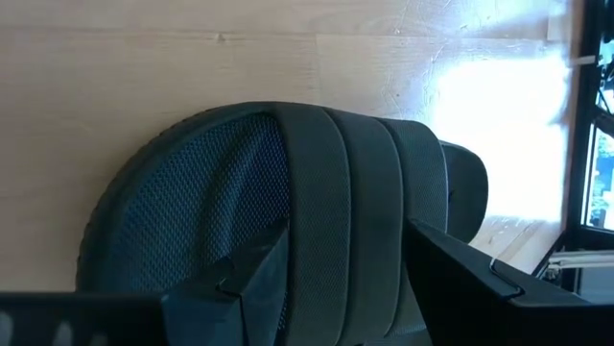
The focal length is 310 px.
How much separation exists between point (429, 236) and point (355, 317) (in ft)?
0.153

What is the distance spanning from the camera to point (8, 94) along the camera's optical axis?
8.8 cm

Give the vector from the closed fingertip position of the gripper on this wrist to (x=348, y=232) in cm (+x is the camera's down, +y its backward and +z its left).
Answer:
(0.0, 0.3, -0.3)

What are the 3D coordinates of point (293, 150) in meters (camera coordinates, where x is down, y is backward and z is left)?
(-0.009, -0.104, 0.006)

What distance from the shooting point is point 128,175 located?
95 mm

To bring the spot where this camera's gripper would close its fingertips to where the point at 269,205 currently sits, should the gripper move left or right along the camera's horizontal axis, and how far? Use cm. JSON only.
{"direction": "left", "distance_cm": 2.4}

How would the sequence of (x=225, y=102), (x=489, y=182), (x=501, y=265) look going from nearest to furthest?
(x=501, y=265), (x=225, y=102), (x=489, y=182)

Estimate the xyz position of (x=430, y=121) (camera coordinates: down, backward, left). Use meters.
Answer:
(-0.041, -0.232, -0.090)

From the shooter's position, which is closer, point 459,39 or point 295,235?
point 295,235

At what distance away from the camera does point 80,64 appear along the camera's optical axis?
3.82 inches

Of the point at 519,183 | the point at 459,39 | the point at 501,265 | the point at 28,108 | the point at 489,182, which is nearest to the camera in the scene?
the point at 501,265

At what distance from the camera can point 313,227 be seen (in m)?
0.102

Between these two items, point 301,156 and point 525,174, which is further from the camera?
point 525,174

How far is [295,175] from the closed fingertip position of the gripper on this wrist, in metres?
0.025

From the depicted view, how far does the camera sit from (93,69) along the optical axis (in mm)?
99

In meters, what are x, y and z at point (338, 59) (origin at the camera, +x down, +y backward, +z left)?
(-0.063, -0.166, -0.015)

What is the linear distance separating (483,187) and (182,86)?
18.7 centimetres

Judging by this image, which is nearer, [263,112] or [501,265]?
[501,265]

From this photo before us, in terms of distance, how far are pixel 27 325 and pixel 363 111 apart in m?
0.171

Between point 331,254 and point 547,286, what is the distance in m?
0.060

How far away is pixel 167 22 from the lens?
111mm

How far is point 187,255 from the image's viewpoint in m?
0.099

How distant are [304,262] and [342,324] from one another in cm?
2.9

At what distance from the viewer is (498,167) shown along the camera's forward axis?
1.087 ft

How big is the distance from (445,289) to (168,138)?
91 millimetres

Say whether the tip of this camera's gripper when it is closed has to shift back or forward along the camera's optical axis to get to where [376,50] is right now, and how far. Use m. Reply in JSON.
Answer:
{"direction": "forward", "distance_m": 0.075}

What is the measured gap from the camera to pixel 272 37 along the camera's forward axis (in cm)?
13.9
